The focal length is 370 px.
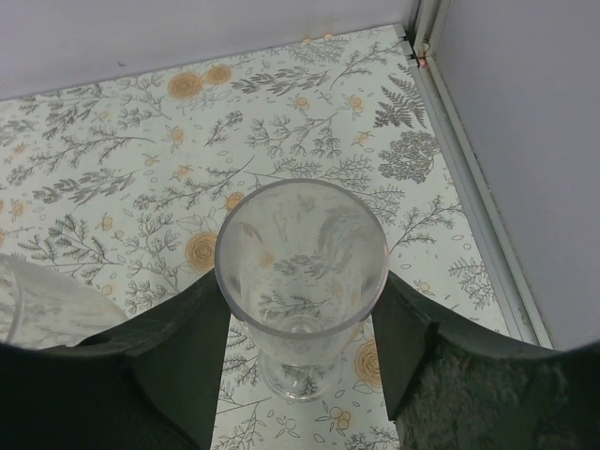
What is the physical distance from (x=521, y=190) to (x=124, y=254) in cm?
38.2

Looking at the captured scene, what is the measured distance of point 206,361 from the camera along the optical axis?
107mm

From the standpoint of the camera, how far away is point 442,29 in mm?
430

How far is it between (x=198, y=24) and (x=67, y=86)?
17.7 centimetres

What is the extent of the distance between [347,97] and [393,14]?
5.27 inches

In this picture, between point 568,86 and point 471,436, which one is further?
point 568,86

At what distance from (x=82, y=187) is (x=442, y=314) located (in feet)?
1.288

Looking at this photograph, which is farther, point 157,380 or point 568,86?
point 568,86

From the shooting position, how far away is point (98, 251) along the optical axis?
34.9 centimetres

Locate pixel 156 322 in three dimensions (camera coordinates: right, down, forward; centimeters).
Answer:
(-3.6, 2.2, 8.8)

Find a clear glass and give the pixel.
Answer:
(300, 272)

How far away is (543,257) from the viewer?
1.084ft

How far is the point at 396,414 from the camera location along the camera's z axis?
0.106 m

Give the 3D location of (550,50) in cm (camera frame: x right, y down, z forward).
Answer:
(19.0, -13.7, 27.8)

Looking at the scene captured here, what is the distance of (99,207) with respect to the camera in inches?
14.42

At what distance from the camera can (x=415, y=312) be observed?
9.4 cm

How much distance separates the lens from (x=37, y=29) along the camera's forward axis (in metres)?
0.370

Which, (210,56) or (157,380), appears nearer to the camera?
(157,380)
